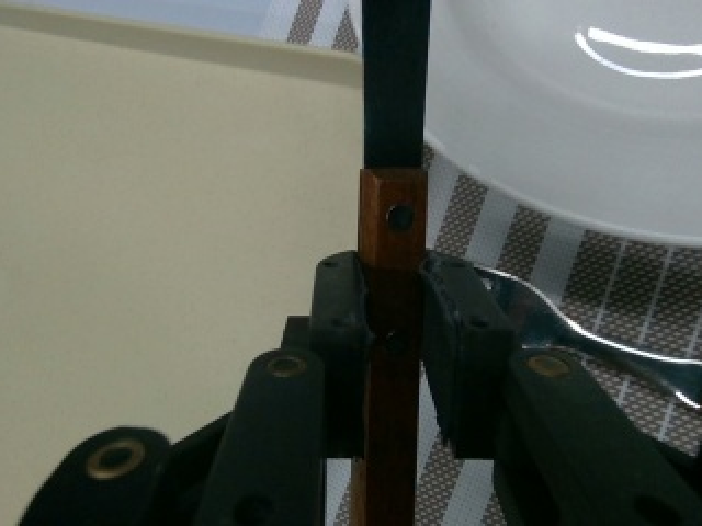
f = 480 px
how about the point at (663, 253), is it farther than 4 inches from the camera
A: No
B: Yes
B: Yes
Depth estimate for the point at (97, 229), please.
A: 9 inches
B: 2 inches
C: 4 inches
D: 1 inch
A: 9 inches
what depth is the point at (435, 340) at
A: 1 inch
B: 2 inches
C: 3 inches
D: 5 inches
C: 3 inches
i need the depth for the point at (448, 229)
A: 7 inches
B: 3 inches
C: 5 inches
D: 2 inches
A: 7 inches
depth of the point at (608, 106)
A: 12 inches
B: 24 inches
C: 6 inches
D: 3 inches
C: 6 inches
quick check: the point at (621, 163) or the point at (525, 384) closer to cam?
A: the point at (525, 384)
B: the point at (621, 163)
A: the point at (525, 384)
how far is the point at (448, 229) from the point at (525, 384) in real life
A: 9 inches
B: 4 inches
B: 4 inches
